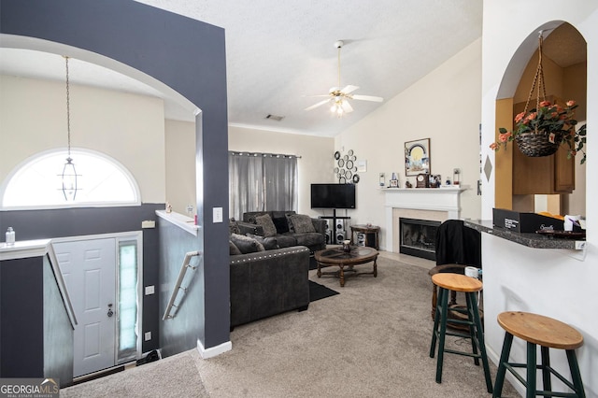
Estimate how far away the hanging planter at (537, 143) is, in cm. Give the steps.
Edge pixels: (516, 145), (559, 144)
Physical size ≈ 26.0 cm
Size in the image = √((559 − 516)² + (145 − 144)²) = 43 px
Focal length ≈ 280 px
Depth = focal length × physical size / size in the image = 280 × 26.0 / 43 = 169.3 cm
